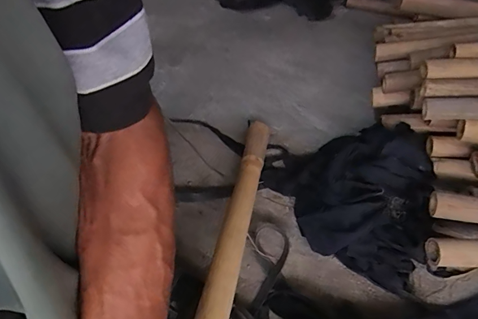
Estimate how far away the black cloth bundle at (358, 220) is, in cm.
53.9
